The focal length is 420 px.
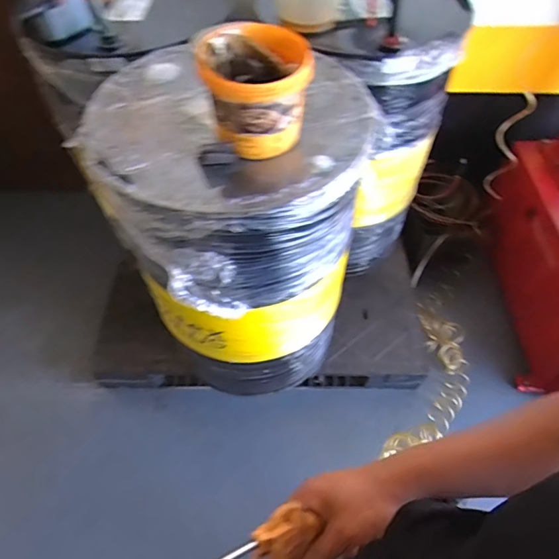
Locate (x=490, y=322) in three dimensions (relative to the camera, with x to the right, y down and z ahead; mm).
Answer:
(760, 154, 1510)

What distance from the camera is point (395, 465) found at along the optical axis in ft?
1.39

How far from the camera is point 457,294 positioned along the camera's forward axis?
63.57 inches

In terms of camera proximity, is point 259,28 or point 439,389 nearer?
point 259,28

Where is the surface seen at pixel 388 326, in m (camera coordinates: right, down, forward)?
(0.377, 0.162, 1.449)

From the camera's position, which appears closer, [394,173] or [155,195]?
[155,195]

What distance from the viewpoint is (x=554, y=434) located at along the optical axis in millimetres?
391

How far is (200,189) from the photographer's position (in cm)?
73.5

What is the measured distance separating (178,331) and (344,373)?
600mm

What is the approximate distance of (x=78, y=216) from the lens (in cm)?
223.8

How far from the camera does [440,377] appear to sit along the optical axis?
151.2 centimetres

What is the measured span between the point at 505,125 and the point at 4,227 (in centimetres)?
235.3

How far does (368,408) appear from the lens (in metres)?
1.50

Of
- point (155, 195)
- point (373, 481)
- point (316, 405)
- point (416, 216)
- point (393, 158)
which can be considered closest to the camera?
point (373, 481)

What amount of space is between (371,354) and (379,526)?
996 mm

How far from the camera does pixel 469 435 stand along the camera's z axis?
0.42 meters

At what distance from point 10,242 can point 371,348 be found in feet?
6.47

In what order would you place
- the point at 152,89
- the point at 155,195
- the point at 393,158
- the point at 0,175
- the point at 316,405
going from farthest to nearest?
the point at 0,175 → the point at 316,405 → the point at 393,158 → the point at 152,89 → the point at 155,195

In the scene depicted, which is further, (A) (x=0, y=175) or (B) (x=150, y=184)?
(A) (x=0, y=175)

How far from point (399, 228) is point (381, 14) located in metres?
0.74

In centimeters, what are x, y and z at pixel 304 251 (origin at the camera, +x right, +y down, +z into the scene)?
(5.0, -5.5, 81.7)

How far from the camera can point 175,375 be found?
1.47 meters

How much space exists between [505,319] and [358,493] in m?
1.32
